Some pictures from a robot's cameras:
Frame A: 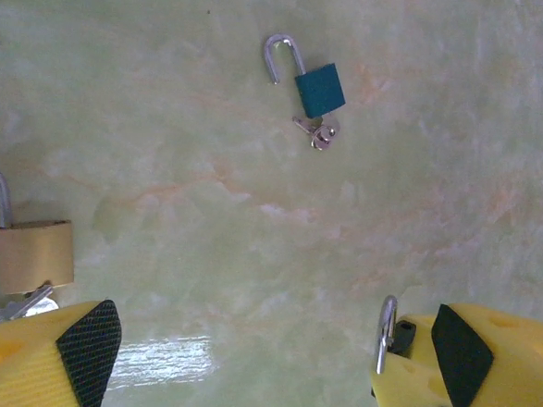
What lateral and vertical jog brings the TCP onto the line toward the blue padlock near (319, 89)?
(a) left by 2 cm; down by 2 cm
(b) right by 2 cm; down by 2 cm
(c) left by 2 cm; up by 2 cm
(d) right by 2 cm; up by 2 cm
(d) right by 2 cm; up by 2 cm
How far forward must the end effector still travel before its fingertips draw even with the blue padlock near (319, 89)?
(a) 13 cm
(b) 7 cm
(a) 13 cm
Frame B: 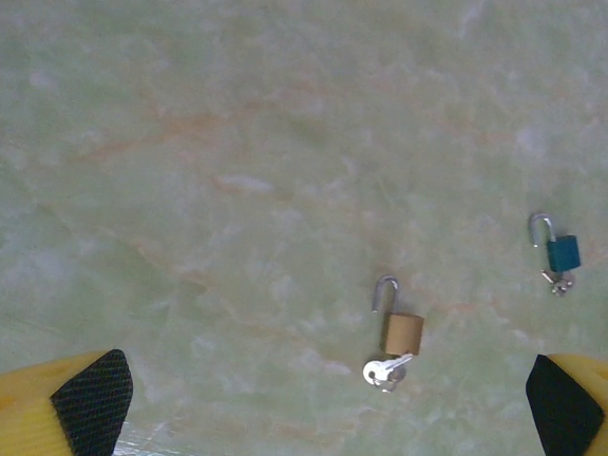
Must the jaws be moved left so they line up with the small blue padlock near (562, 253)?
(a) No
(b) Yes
(a) No
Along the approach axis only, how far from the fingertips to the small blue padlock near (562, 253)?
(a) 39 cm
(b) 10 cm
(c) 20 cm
(c) 20 cm
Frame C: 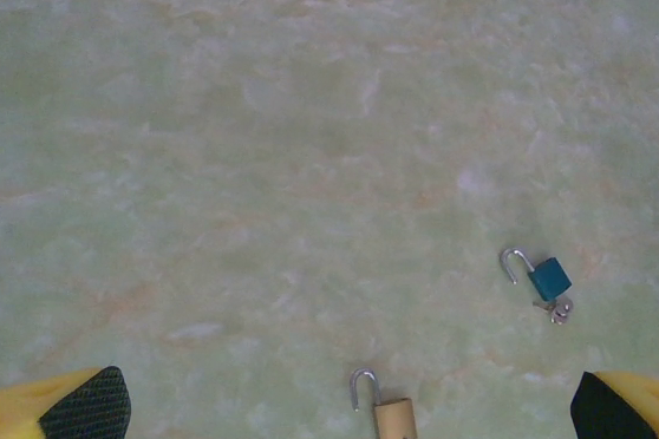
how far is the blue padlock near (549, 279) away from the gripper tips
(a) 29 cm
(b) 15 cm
(a) 29 cm
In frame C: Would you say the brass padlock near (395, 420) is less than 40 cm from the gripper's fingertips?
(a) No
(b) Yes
(b) Yes
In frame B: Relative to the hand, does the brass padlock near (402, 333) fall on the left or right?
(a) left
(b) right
(b) right
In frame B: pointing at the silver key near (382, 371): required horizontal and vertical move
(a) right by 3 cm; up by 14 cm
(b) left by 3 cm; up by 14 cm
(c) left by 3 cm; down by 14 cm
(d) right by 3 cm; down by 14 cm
(d) right by 3 cm; down by 14 cm
